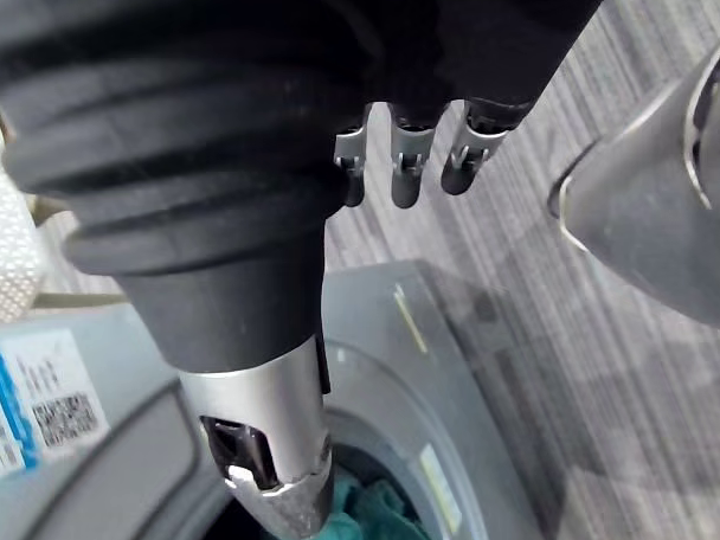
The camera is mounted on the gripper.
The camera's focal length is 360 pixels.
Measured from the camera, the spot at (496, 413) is 60.3 cm away.
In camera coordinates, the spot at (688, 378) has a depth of 48.1 cm.
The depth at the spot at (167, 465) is 19.3 cm.
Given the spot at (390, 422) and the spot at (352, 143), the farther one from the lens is the spot at (390, 422).
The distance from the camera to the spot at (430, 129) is 14.5 cm.
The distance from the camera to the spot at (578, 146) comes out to 51.2 cm.
